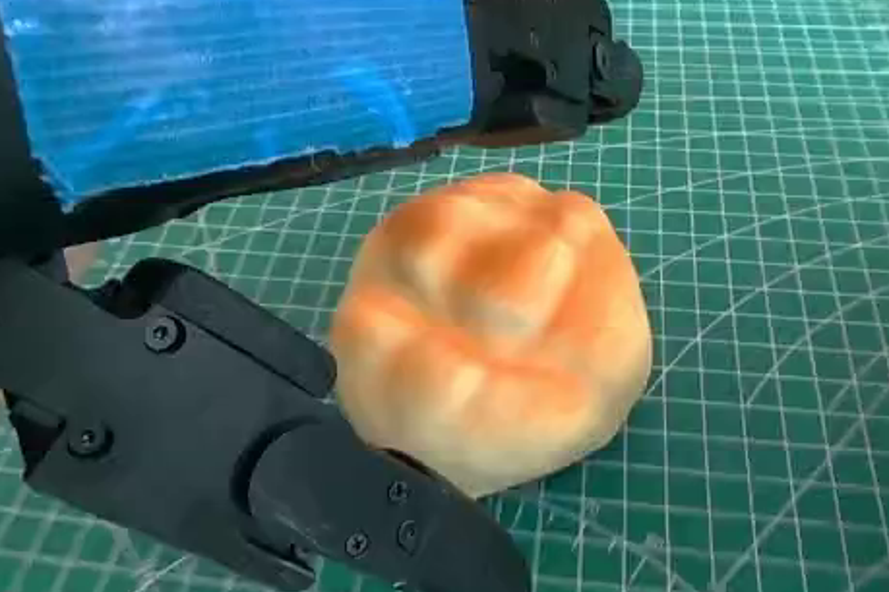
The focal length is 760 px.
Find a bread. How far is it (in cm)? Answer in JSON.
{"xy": [490, 341], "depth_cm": 16.0}
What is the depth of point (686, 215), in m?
0.234
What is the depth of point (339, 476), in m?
0.089
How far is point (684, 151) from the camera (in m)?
0.253
